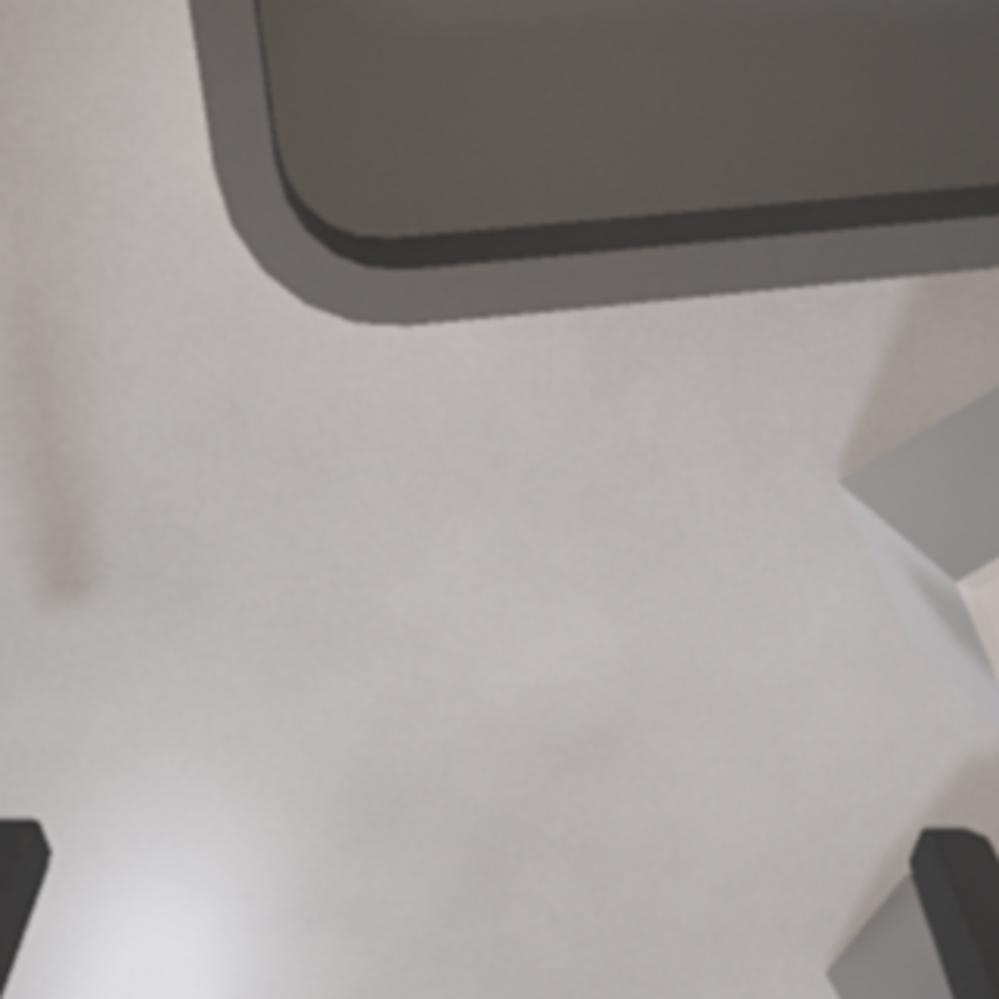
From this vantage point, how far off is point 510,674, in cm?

14.6 cm

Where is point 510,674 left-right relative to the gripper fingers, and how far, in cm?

0.4 cm right

